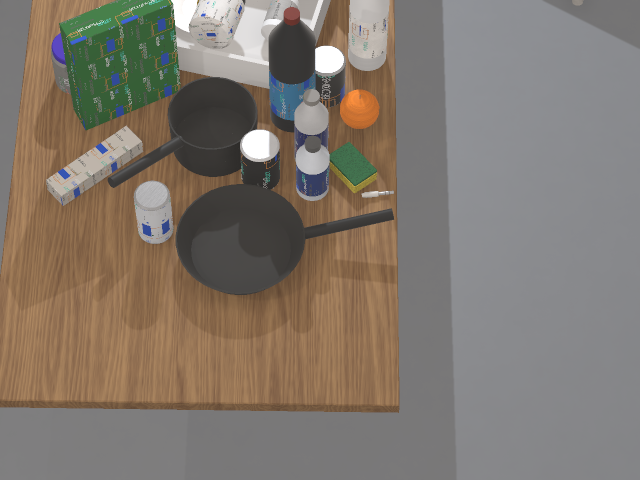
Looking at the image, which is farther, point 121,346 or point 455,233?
point 455,233

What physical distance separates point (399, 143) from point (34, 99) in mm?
1092

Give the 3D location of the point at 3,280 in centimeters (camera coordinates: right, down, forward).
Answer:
(-58.4, 7.5, 353.9)

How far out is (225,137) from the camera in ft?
12.17

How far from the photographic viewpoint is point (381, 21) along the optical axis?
3.68 metres

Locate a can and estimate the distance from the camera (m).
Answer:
(260, 159), 3.555 m

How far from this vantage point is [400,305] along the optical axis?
4316 millimetres

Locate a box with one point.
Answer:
(120, 58)

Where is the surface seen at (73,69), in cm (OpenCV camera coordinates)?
(-46.0, -31.8, 357.4)

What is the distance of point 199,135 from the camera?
371.1 centimetres

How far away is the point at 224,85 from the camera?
368.7cm

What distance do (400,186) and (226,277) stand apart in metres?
1.03

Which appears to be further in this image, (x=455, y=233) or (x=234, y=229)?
(x=455, y=233)

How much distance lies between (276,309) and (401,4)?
4.858ft

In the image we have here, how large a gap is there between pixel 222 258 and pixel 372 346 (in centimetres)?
33.2

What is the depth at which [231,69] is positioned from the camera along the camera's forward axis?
3.76m

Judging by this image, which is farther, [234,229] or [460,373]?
[460,373]

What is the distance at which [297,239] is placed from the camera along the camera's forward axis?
3.56m

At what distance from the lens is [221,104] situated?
373.9 cm
